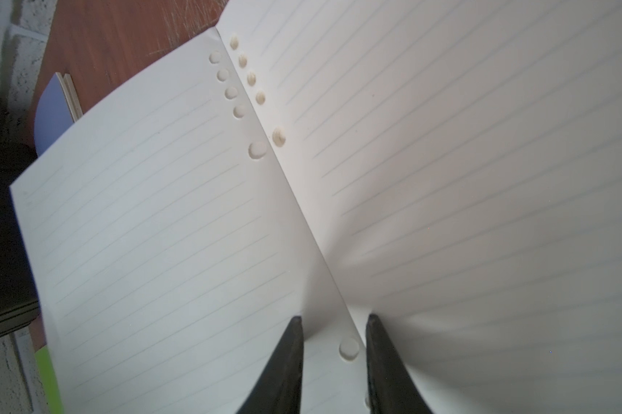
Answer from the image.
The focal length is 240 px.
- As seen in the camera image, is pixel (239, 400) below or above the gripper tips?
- below
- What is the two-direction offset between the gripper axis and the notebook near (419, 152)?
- right: 2.5cm and up: 6.4cm
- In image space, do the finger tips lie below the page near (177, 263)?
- yes
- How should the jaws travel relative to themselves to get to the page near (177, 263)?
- left: 7.7cm, up: 0.9cm and forward: 2.6cm
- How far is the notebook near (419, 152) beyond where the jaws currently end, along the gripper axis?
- about 1.3cm
